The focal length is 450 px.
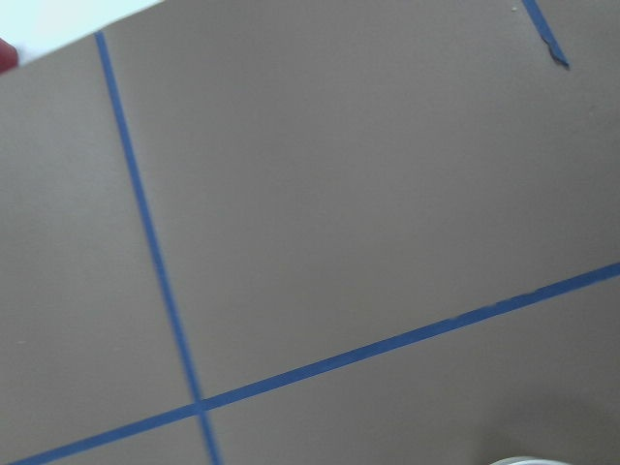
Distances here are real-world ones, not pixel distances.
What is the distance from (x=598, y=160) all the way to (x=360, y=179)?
19.4 centimetres

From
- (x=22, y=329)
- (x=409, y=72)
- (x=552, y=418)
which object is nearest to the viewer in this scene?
(x=552, y=418)

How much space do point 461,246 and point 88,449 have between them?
0.382m

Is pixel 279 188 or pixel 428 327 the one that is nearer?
pixel 428 327

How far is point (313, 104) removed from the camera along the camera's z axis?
16.65 inches

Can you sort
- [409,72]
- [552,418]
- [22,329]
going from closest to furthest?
[552,418] < [409,72] < [22,329]

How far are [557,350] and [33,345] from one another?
18.61 inches

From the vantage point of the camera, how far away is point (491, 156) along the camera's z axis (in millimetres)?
385

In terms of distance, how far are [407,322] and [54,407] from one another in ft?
1.112

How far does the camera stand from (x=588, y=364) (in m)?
0.346

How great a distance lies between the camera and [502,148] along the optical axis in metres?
0.384

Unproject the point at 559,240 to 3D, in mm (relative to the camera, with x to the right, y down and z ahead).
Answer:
(202, 5, 365)

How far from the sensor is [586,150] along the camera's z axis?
14.61 inches

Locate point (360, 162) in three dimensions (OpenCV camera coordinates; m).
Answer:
(0.045, -0.066, 0.406)

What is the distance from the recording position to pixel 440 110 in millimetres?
399

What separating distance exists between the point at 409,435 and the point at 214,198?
268 millimetres

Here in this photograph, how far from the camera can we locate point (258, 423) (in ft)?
1.272

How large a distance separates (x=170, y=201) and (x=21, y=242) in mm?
167

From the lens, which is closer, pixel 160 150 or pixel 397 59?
pixel 397 59

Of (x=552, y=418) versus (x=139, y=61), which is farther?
(x=139, y=61)

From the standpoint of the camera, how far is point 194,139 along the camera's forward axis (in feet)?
1.446

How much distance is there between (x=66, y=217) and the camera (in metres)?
0.454

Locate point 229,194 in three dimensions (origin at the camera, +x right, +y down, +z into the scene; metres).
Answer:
(-0.077, -0.039, 0.425)
